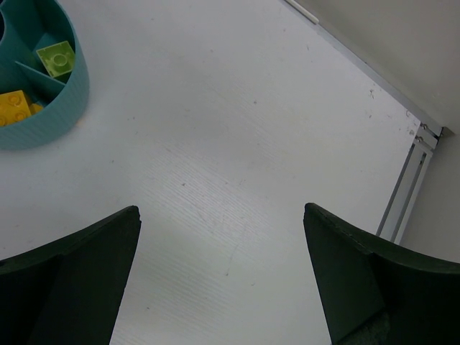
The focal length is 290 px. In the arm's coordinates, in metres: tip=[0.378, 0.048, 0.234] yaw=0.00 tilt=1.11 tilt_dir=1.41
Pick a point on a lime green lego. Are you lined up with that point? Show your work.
Lime green lego: at (58, 57)
Where the gripper would land if lowered vertically: (175, 225)
Error right in the picture ≈ -0.130 m
Error up in the picture ≈ 0.166 m
Picture right, in the arm's axes = (cos(yaw), sin(yaw)) = (cos(0.00), sin(0.00)) = (1.000, 0.000)
Picture up, in the arm's axes = (-sin(yaw), cos(yaw)) = (0.000, 1.000)
Move = error right * picture right + error up * picture up = -0.130 * (1.000, 0.000) + 0.166 * (0.000, 1.000) = (-0.130, 0.166) m
Target = tip + move = (0.378, 0.048) + (-0.130, 0.166) = (0.248, 0.214) m
Distance to move = sqrt((-0.130)^2 + 0.166^2) = 0.211 m
Lined up (within 0.02 m)? 0.211 >= 0.02, so no
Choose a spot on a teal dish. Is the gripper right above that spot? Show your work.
Teal dish: at (34, 25)
Where the gripper would land if lowered vertically: (175, 225)
Error right in the picture ≈ -0.156 m
Error up in the picture ≈ 0.198 m
Picture right, in the arm's axes = (cos(yaw), sin(yaw)) = (cos(0.00), sin(0.00)) = (1.000, 0.000)
Picture up, in the arm's axes = (-sin(yaw), cos(yaw)) = (0.000, 1.000)
Move = error right * picture right + error up * picture up = -0.156 * (1.000, 0.000) + 0.198 * (0.000, 1.000) = (-0.156, 0.198) m
Target = tip + move = (0.378, 0.048) + (-0.156, 0.198) = (0.222, 0.246) m
Distance to move = sqrt((-0.156)^2 + 0.198^2) = 0.252 m
Lined up (within 0.02 m)? 0.252 >= 0.02, so no
